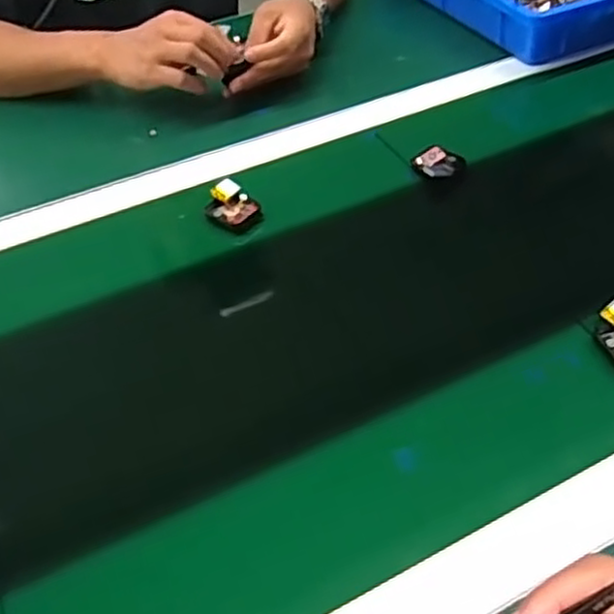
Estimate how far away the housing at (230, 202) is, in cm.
60.7
